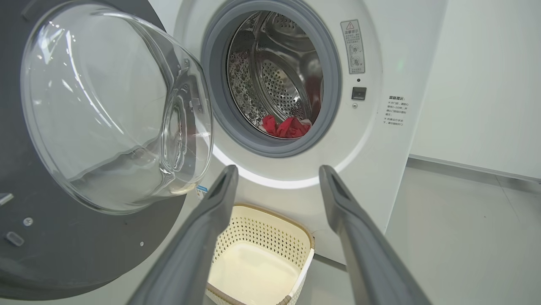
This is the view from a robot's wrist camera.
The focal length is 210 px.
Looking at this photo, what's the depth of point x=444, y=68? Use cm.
It's about 69.3 cm away.
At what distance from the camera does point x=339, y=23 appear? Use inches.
It's 12.5 in away.
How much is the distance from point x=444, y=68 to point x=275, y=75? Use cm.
Straight line: 59.4 cm.
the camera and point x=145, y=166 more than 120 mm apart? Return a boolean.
True
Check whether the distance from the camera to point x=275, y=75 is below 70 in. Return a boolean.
True
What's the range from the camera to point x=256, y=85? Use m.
Estimated at 0.804 m.
